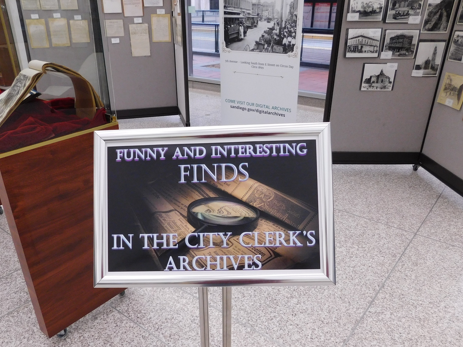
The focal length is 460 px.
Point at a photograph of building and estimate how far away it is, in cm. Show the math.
Position in the image: (401, 43)
Opposite edges: (383, 44), (418, 41)
Apparent size = sqrt((418 - 383)**2 + (44 - 41)**2) = 35 px
Real size ~ 22.5 cm
Distance from the camera = focal length * real size / apparent size = 460 * 22.5 / 35 = 295.7 cm
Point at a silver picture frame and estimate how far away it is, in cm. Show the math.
Position in the image: (210, 138)
Opposite edges: (93, 211), (332, 202)
Apparent size = sqrt((332 - 93)**2 + (211 - 202)**2) = 239 px
Real size ~ 54.4 cm
Distance from the camera = focal length * real size / apparent size = 460 * 54.4 / 239 = 104.7 cm
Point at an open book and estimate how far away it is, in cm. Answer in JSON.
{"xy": [29, 83], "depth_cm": 152.8}
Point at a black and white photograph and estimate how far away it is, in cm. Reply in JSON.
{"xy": [404, 6], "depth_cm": 289.4}
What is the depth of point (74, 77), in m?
1.695
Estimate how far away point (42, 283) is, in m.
1.710
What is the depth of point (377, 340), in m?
1.848
